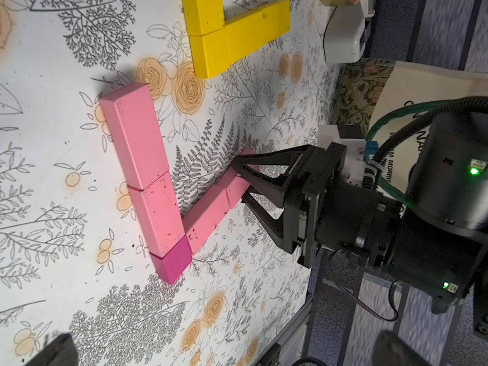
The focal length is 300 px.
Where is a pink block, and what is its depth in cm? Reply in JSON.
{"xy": [128, 105], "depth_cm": 18.2}
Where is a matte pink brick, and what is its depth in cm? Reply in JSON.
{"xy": [155, 202], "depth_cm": 21.7}
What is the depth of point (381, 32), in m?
0.663
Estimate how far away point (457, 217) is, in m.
0.188
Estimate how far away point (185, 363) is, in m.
0.325
